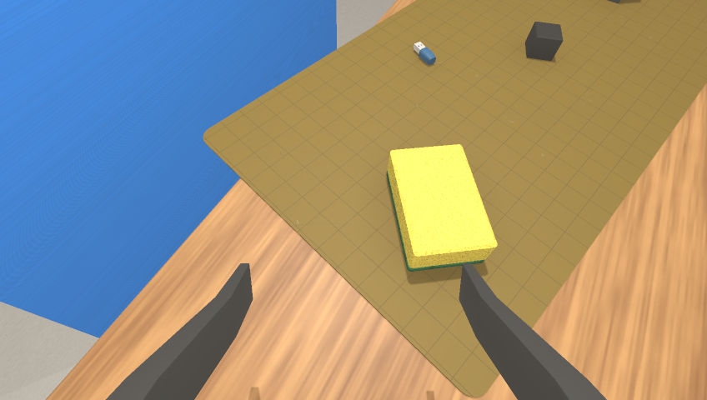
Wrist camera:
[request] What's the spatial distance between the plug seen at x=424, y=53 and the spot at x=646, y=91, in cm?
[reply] 23.3 cm
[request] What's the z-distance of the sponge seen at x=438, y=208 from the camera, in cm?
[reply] 27.2 cm
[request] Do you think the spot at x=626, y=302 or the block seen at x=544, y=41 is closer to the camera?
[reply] the spot at x=626, y=302
